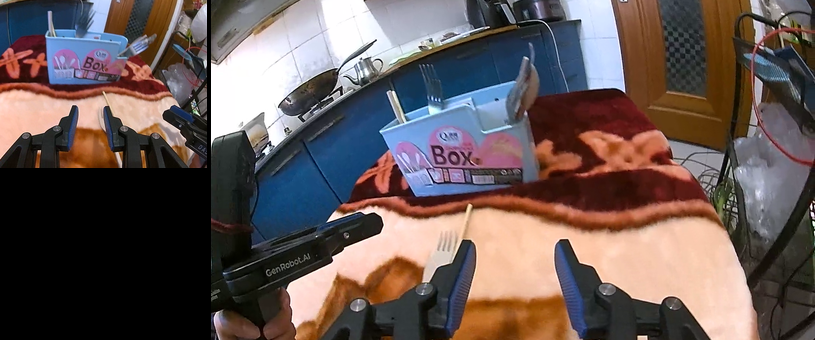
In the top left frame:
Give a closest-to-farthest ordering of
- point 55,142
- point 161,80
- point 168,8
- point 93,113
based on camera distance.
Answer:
point 55,142
point 93,113
point 161,80
point 168,8

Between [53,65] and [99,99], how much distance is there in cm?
12.0

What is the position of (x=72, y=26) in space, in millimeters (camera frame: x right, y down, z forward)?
(-361, -697, 1095)

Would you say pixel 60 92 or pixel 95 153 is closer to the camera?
pixel 95 153

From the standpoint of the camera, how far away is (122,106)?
22.6cm

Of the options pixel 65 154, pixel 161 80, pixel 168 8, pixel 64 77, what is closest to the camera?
pixel 65 154

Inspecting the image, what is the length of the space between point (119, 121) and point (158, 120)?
0.607 feet

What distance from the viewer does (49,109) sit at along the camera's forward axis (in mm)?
171

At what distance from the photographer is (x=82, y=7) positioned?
1036 millimetres

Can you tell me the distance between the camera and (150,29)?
121.8 centimetres

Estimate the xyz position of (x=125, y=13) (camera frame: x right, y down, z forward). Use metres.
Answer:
(0.323, -0.917, 1.143)

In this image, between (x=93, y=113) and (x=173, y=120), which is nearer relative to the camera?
(x=173, y=120)

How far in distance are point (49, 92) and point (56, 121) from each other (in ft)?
0.224

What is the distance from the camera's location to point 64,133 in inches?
2.83

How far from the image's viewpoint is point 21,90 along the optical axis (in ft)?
0.576

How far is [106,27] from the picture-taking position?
1344 mm

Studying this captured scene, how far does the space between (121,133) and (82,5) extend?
1396 mm

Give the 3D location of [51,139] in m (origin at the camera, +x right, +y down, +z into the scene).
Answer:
(-0.036, 0.041, 0.062)

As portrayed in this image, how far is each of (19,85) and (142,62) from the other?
1.472ft

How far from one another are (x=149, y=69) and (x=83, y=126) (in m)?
0.347

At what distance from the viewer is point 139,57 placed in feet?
1.490

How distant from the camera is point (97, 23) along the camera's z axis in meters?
1.398

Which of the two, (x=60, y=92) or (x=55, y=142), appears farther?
(x=60, y=92)
